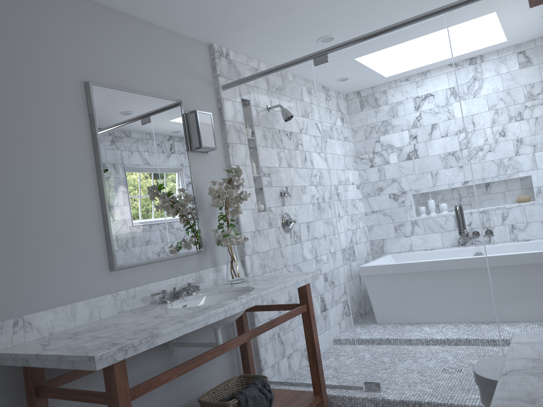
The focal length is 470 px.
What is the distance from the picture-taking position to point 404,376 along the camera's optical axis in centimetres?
456

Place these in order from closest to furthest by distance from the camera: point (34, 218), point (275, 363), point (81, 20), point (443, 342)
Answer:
point (34, 218) → point (81, 20) → point (443, 342) → point (275, 363)

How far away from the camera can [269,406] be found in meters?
2.48

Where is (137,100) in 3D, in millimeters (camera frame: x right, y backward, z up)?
(-764, -2674, 586)

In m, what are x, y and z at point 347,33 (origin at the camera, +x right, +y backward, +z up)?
(0.57, -3.57, 1.29)

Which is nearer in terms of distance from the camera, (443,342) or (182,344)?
(182,344)

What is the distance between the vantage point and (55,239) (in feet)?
7.07

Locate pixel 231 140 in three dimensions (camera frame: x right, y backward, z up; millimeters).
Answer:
(-581, -6914, 924)

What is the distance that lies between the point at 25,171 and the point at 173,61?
4.30 ft

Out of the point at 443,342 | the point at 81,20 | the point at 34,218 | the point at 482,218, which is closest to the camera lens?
the point at 34,218

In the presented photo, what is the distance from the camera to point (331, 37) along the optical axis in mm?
3574

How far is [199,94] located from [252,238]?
3.17 metres

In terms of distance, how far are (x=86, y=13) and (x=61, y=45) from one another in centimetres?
28

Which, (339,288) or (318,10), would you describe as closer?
(318,10)

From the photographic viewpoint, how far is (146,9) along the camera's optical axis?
273cm

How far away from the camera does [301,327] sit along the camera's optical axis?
574 centimetres

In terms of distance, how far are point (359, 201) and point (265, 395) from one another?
4.91 meters

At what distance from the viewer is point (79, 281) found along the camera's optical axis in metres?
2.22

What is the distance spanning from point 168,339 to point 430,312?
4.36 meters

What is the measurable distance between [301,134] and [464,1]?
15.2ft

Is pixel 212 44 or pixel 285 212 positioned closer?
pixel 212 44

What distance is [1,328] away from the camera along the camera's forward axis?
1.88 m

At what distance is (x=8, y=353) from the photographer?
70.1 inches
